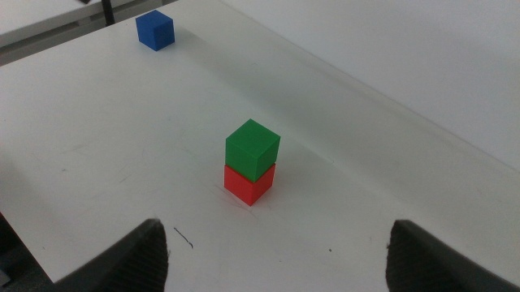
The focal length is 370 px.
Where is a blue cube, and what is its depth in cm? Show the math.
Pixel: (154, 23)
Edges: (138, 33), (173, 28)
Span in pixels = √((173 - 138)² + (33 - 28)²) = 35 px
Real span ≈ 6.8 cm
Distance from the camera = focal length × real span / span in pixels = 370 × 6.8 / 35 = 71.9 cm
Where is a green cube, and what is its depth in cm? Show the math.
Pixel: (253, 142)
Edges: (230, 135), (272, 163)
Span in pixels = √((272 - 230)² + (163 - 135)²) = 50 px
Real span ≈ 6.7 cm
Distance from the camera = focal length × real span / span in pixels = 370 × 6.7 / 50 = 49.6 cm
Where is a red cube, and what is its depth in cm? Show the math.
Pixel: (248, 190)
Edges: (224, 185), (271, 184)
Span in pixels = √((271 - 224)² + (185 - 184)²) = 47 px
Real span ≈ 6.6 cm
Distance from the camera = focal length × real span / span in pixels = 370 × 6.6 / 47 = 52.0 cm
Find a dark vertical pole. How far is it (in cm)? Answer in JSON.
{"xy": [110, 13], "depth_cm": 86.1}
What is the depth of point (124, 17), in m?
0.942
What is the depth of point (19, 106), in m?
0.594
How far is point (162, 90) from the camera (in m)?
0.655
